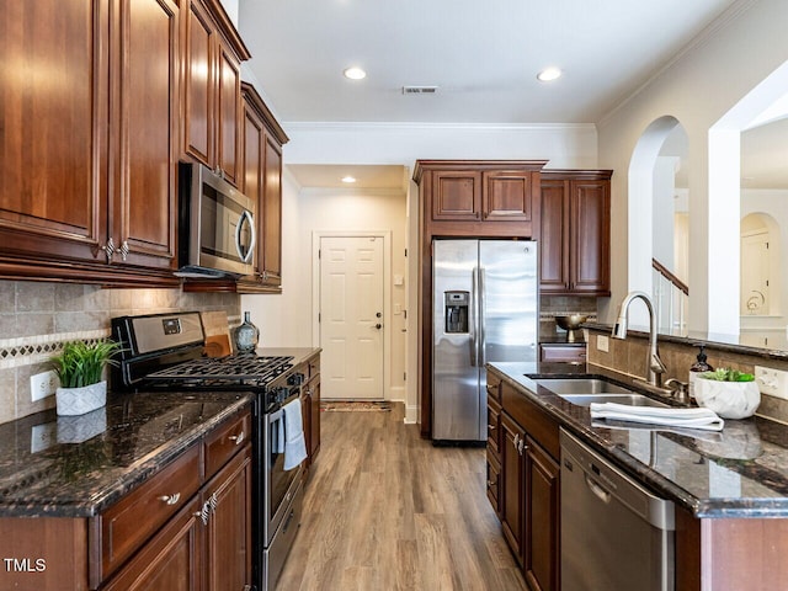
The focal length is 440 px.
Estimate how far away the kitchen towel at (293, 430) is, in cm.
209.2
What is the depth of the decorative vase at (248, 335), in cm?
307.0
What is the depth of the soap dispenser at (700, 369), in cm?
155.0
